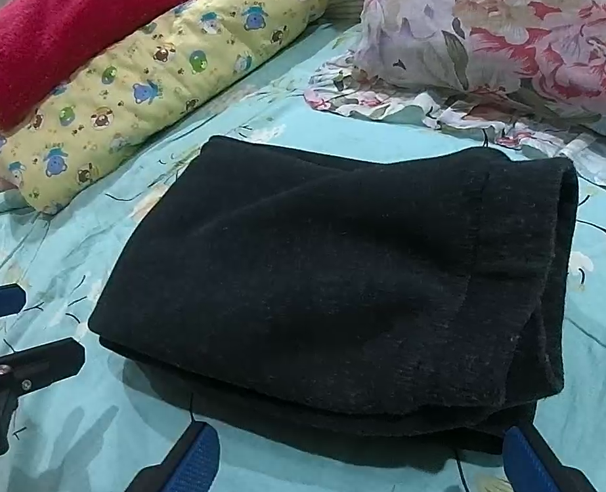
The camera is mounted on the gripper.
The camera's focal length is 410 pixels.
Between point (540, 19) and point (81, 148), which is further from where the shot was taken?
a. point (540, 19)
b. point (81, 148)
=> b.
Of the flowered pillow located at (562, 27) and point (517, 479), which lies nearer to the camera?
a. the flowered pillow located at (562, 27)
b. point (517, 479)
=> b.
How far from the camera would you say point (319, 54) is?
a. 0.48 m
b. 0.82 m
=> a.
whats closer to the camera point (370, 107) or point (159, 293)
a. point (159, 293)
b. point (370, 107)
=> a.
